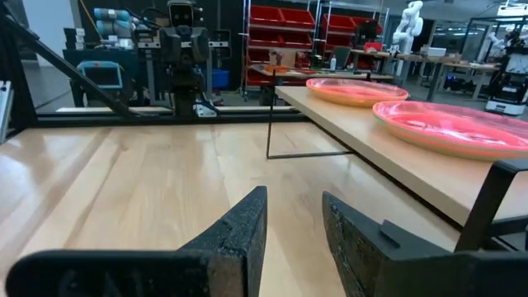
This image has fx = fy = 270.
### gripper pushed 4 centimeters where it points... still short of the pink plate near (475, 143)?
Yep.

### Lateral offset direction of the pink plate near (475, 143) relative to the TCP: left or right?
Right.

